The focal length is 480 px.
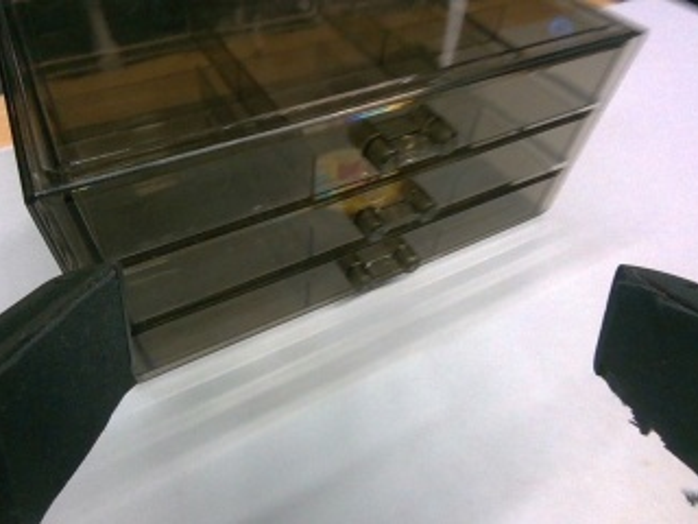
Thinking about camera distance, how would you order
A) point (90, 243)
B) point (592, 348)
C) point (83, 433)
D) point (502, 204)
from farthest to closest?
point (502, 204), point (592, 348), point (90, 243), point (83, 433)

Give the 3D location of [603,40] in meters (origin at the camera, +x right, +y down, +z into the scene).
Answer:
(0.102, -0.089, 0.197)

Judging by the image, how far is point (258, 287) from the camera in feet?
0.614

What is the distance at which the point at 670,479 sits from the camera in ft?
0.623

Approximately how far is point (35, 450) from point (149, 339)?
120 mm

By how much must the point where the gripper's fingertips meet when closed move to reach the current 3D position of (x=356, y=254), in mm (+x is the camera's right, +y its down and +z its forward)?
(1, -11, 94)

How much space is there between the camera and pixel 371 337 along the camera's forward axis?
0.709ft

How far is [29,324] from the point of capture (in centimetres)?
6.2

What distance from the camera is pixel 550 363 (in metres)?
0.217

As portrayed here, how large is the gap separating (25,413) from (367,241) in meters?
0.158

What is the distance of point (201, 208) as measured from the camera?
14.5 cm

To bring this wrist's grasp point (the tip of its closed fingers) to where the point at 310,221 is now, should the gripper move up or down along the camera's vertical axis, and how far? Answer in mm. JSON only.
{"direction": "up", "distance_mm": 23}

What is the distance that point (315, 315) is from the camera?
0.722 ft

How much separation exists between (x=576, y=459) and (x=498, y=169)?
12.5 centimetres

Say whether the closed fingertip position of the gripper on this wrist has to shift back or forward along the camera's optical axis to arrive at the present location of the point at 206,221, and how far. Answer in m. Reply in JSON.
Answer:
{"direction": "forward", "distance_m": 0.036}

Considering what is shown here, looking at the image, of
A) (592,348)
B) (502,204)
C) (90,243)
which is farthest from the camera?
(502,204)

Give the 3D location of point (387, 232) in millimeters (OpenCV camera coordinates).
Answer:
(16, -13, 207)

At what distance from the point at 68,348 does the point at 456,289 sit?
19.6 centimetres

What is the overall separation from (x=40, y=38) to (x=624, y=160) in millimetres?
335

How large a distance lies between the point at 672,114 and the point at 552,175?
0.612 feet

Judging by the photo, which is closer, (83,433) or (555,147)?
(83,433)

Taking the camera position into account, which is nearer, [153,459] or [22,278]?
[153,459]

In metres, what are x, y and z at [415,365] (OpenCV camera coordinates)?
(0.029, 0.045, 0.209)

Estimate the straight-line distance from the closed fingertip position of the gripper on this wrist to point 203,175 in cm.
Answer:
6.0

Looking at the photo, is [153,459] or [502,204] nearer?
[153,459]

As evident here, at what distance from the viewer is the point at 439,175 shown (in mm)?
200

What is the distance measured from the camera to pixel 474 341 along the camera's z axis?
0.220 meters
